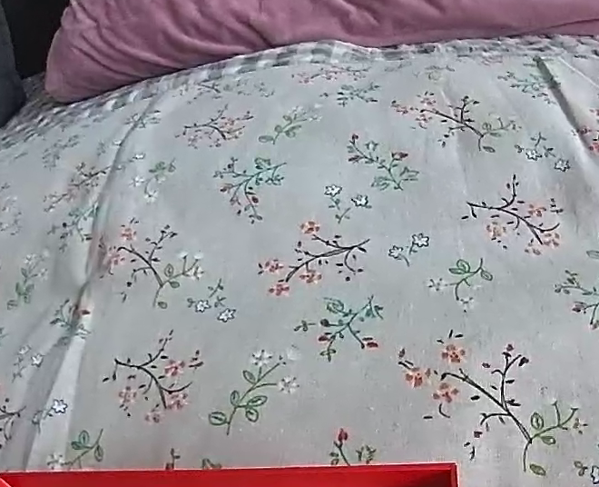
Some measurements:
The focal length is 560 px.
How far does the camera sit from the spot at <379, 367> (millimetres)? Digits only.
247

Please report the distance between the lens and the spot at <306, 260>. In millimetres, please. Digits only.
310

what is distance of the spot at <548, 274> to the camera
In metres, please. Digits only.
0.267

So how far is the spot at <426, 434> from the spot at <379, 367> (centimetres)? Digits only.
4.0

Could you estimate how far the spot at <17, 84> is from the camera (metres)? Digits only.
0.753

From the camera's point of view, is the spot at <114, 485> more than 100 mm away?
yes

